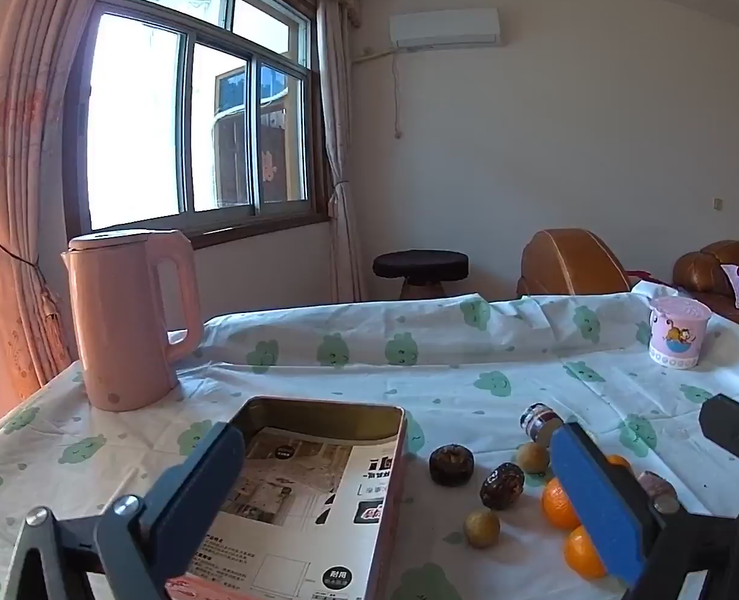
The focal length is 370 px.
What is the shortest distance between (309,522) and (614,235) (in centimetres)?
269.6

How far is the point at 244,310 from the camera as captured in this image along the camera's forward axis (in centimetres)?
170.3

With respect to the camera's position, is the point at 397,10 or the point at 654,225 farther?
the point at 397,10

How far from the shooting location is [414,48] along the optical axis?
2292 mm

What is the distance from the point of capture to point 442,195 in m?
2.518

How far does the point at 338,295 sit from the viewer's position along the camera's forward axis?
2.570m

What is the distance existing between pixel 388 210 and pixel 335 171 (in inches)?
20.25

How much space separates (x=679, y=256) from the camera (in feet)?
6.587

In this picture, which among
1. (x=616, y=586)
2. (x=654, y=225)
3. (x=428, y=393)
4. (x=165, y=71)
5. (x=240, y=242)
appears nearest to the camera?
(x=616, y=586)

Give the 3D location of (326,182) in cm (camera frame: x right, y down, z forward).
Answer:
(-30.2, -80.3, 243.8)

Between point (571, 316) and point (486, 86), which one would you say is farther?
point (486, 86)

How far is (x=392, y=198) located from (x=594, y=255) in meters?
1.617

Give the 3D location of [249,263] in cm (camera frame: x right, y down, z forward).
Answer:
(-58.2, -17.9, 173.2)

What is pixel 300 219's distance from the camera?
2.162m

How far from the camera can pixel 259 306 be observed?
1.811 meters

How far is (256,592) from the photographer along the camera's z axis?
17.0cm

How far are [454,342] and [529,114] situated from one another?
2.372 meters

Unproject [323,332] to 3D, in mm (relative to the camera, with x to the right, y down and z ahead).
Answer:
(-63, 44, 509)

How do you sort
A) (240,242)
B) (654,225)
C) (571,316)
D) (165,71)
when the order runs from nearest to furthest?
(571,316) → (165,71) → (240,242) → (654,225)

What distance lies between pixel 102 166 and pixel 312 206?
1.512 m

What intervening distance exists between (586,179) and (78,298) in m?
2.708

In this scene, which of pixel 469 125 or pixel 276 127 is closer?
pixel 276 127

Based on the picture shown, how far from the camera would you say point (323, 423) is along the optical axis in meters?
0.328
